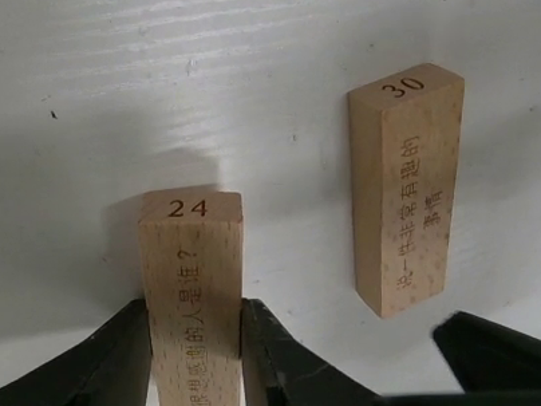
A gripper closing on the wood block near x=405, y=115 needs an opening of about 3 cm.
